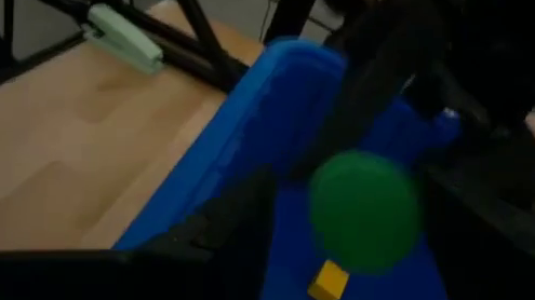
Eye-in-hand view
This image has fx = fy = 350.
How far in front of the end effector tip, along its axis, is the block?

181mm.

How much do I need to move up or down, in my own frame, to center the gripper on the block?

Down 239mm.

